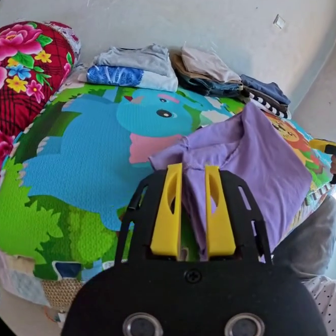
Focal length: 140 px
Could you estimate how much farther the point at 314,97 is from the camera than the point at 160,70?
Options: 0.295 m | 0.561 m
0.561 m
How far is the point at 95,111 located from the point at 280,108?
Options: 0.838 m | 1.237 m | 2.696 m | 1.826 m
1.237 m
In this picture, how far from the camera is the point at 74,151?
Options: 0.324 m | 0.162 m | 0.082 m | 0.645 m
0.324 m
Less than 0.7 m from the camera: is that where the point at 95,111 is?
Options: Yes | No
Yes
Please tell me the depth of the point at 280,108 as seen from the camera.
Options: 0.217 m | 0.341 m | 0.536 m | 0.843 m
0.843 m
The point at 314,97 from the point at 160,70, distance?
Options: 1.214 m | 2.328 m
2.328 m
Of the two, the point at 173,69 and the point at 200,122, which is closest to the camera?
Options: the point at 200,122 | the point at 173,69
the point at 200,122
